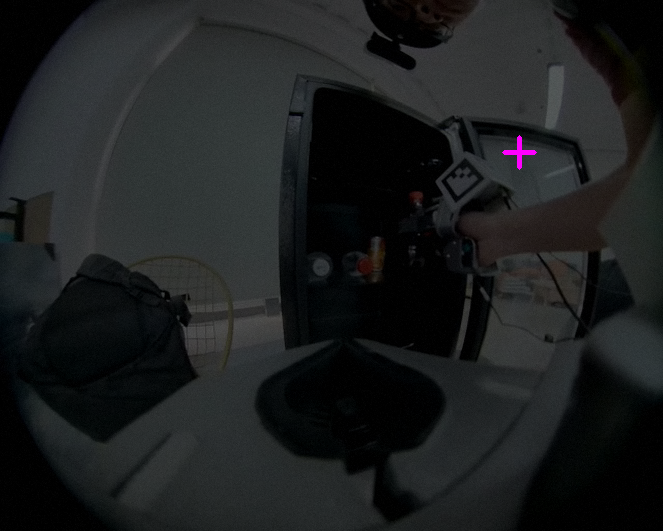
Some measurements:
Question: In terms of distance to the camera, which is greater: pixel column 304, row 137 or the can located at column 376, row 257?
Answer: can located at column 376, row 257

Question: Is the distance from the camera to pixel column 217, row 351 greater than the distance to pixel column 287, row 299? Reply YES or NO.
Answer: YES

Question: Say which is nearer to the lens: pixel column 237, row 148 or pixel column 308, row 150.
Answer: pixel column 308, row 150

